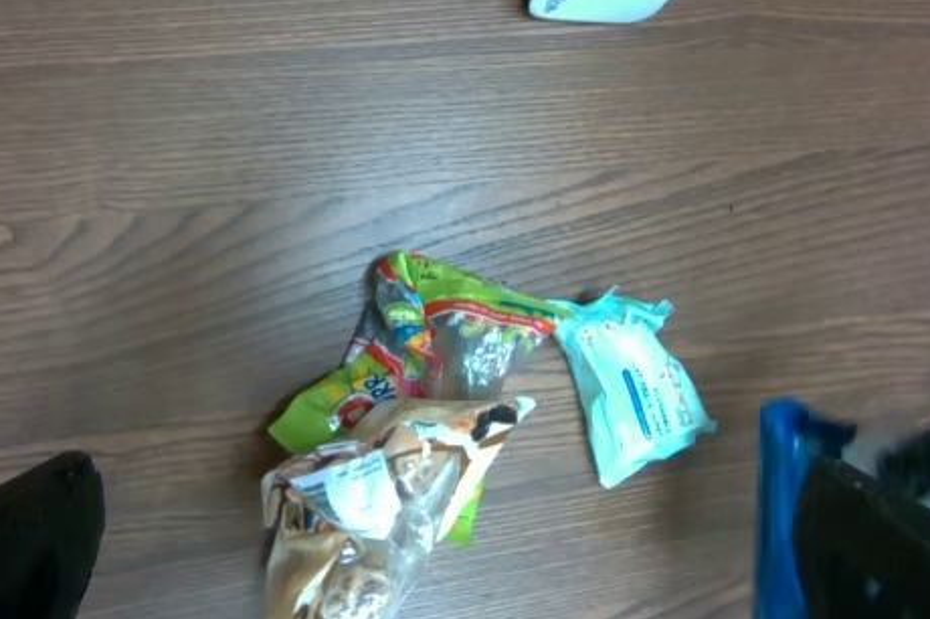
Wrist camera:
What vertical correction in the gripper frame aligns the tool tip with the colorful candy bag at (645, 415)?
18.6 centimetres down
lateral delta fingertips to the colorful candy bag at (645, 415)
12.4 centimetres to the right
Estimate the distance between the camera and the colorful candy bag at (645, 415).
39.4 centimetres
